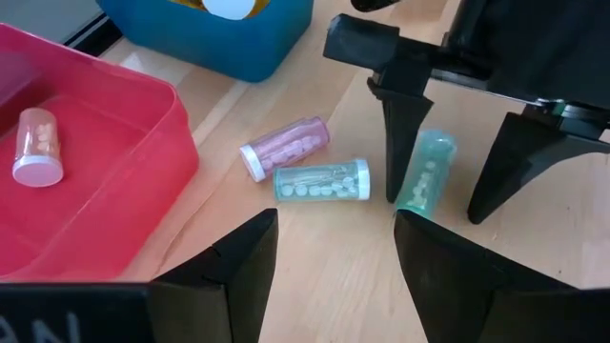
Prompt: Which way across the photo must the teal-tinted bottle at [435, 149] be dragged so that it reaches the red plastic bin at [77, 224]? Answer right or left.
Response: Left

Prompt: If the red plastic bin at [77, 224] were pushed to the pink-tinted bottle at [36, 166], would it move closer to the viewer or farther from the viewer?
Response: Farther

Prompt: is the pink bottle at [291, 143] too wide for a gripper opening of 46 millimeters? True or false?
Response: False

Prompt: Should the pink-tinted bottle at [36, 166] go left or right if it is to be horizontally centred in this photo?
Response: Right

